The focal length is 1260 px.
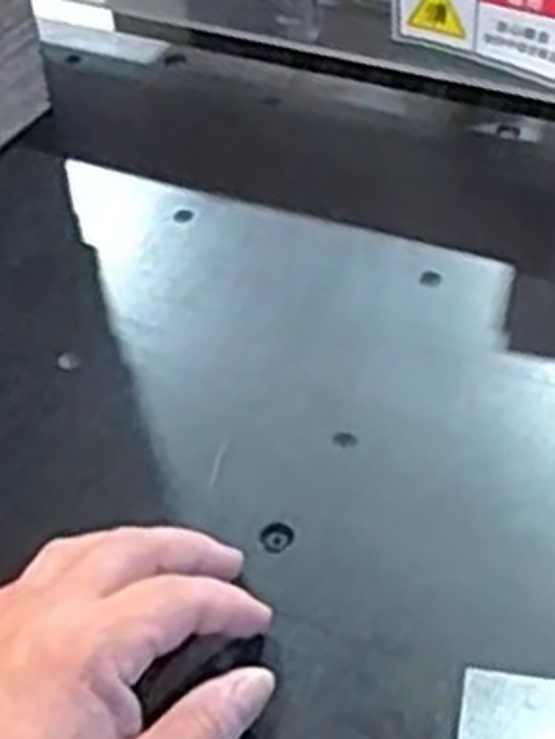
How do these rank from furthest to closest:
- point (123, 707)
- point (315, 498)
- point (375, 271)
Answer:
point (375, 271) → point (315, 498) → point (123, 707)

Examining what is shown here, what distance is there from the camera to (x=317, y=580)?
1.589ft

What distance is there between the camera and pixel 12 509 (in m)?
0.522

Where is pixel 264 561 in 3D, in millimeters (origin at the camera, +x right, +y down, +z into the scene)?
(-5, 72, 490)

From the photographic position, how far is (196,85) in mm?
746

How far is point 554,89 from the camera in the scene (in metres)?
0.621

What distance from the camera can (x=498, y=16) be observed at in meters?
0.623

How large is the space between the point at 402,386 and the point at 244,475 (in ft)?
0.258

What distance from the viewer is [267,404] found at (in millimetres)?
548

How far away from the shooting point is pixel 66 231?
25.45 inches

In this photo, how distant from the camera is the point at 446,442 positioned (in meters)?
0.522

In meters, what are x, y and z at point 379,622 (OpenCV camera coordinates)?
(0.037, 0.091, 0.470)

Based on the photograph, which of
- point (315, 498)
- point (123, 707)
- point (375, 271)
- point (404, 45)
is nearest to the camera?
point (123, 707)

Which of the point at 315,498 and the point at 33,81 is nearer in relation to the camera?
the point at 315,498

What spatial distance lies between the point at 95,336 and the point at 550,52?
10.40 inches

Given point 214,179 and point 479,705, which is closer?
point 479,705

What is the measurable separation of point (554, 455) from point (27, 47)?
369mm

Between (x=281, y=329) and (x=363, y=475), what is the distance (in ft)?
0.307

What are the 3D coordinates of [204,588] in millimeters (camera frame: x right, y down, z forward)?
(-24, 72, 435)

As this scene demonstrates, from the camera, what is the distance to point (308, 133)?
2.354ft

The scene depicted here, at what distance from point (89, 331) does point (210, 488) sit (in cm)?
11.3

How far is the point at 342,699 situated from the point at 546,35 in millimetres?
343

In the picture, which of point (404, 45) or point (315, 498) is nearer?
point (315, 498)
